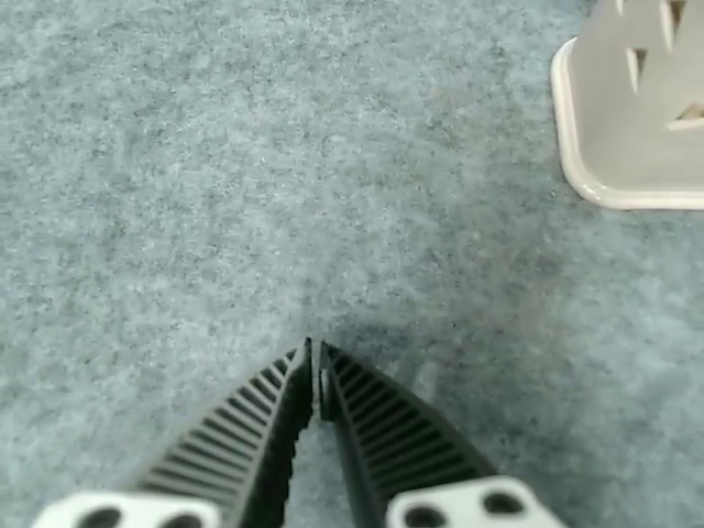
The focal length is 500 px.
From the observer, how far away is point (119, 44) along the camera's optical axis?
0.194 meters

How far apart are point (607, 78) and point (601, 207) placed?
1.68 inches

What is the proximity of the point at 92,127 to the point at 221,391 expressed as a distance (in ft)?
0.357

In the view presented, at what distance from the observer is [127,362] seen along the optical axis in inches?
6.18

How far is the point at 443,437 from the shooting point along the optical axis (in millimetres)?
91

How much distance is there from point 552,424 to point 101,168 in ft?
0.567

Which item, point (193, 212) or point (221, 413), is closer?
point (221, 413)

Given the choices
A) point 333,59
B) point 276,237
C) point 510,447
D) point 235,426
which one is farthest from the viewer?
point 333,59

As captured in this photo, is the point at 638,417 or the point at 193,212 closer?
the point at 638,417

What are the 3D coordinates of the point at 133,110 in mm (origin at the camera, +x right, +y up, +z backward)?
(-80, 57, -185)

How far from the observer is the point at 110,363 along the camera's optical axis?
15.7 centimetres

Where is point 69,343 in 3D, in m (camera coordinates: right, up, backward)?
(-0.089, -0.026, -0.159)

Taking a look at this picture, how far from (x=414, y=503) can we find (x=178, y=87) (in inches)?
6.70

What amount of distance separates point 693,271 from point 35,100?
9.49 inches

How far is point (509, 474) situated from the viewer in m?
0.146

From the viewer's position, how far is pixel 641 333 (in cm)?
15.8

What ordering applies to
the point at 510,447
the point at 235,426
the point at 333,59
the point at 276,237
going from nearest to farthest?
the point at 235,426 < the point at 510,447 < the point at 276,237 < the point at 333,59

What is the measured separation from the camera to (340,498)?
0.475 ft

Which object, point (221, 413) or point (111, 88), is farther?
point (111, 88)

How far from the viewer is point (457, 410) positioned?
0.497ft

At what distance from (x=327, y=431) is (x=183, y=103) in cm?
12.8

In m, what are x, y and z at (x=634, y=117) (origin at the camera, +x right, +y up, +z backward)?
(0.079, 0.041, -0.138)

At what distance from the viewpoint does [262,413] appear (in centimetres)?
9.9
